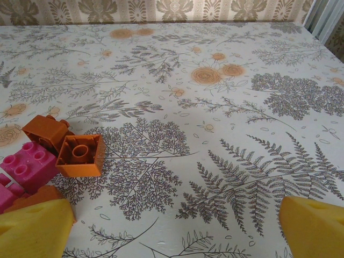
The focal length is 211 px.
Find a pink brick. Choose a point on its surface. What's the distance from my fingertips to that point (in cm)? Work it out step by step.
Where the fingertips would meet: pixel (176, 208), depth ~ 9.3 cm
Pink brick: pixel (29, 166), depth ~ 16.8 cm
Forward = object depth - fingertip depth = 16.8 - 9.3 = 7.5 cm
Right of the fingertips ~ -11.7 cm
Down from the fingertips ~ -0.5 cm
Straight-line distance = sqrt(forward**2 + right**2 + down**2) = sqrt(7.5**2 + (-11.7)**2 + (-0.5)**2) = 13.9 cm
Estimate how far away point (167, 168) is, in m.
0.191
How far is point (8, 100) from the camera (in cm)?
24.8
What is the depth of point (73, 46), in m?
0.333
